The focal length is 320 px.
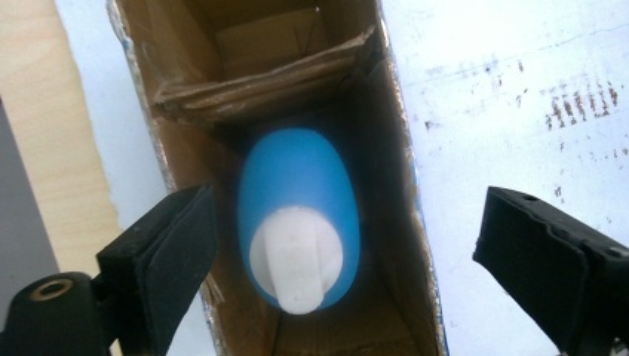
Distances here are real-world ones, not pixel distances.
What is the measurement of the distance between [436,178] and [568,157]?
13.1 cm

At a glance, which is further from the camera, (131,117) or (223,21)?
(131,117)

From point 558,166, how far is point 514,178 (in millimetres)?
45

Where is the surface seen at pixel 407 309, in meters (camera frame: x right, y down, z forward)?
(0.053, 0.075, 0.184)

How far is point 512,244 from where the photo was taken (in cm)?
8.2

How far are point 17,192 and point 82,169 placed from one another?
943 millimetres

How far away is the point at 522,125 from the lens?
0.305m

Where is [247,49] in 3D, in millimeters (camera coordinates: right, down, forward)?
(-61, -116, 289)

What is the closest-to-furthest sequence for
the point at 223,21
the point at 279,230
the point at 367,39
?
the point at 279,230 → the point at 367,39 → the point at 223,21

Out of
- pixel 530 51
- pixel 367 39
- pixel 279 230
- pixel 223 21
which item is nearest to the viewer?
pixel 279 230

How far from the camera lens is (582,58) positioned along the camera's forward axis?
301 millimetres

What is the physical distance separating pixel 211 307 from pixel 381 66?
0.418 ft

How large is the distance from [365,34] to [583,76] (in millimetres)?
291

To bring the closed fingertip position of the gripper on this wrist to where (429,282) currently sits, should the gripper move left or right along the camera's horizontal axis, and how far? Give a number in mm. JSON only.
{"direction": "right", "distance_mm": 40}

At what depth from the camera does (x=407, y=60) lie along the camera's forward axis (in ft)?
0.977

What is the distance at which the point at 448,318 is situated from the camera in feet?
1.036

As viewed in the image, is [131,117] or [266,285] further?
[131,117]

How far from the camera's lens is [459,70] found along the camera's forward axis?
0.300 metres

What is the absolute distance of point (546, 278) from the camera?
72 millimetres

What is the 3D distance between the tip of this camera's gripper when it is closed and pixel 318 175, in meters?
0.024

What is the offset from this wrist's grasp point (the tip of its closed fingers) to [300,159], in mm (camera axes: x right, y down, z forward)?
(-16, -16, 25)

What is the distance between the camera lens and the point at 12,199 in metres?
0.971

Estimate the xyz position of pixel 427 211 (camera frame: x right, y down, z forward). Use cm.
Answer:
(10.8, 3.1, 30.8)

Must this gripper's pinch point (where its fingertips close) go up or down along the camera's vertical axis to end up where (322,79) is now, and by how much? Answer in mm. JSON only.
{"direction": "up", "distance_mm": 63}

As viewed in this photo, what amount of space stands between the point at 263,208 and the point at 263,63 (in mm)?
203

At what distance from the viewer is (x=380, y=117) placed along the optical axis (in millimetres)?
156
